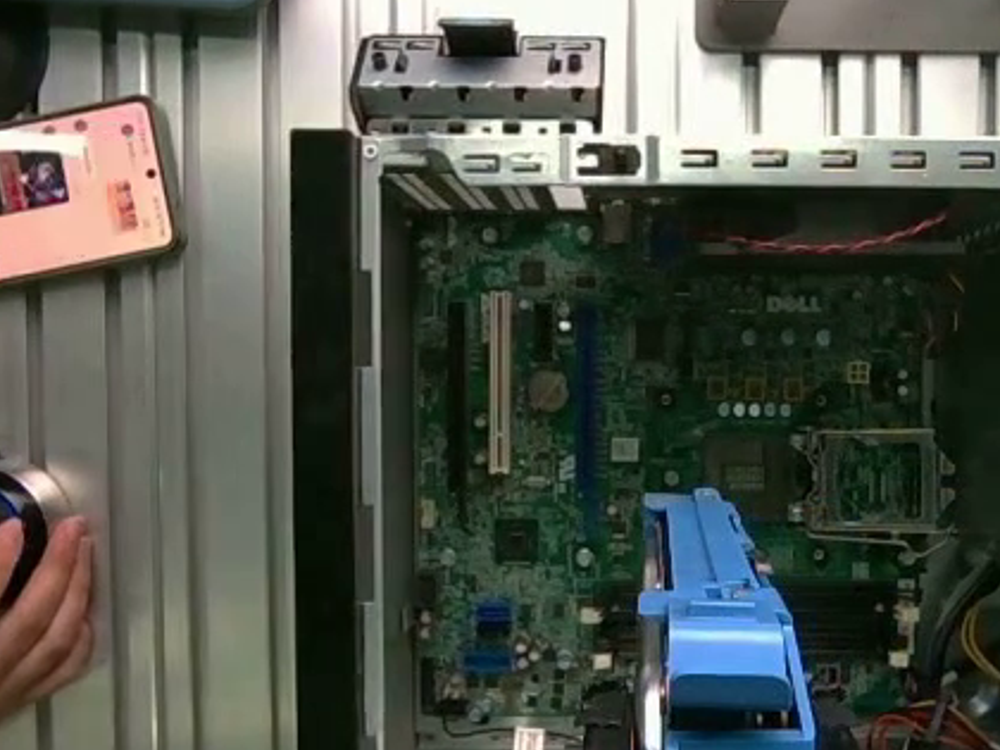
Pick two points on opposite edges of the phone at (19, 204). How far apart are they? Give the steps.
Actual size ~ 7.5 cm
Edges: (4, 128), (34, 279)
Size in pixels = sqrt((34 - 4)**2 + (279 - 128)**2) = 154 px
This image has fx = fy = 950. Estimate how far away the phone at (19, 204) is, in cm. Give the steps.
Depth = focal length * actual size / size in pixels = 950 * 7.5 / 154 = 46.3 cm
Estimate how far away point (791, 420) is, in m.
0.457
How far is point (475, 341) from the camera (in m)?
0.451
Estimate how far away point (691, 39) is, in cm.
46.8
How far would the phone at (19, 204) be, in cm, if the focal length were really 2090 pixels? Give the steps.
Depth = focal length * actual size / size in pixels = 2090 * 7.5 / 154 = 101.8 cm
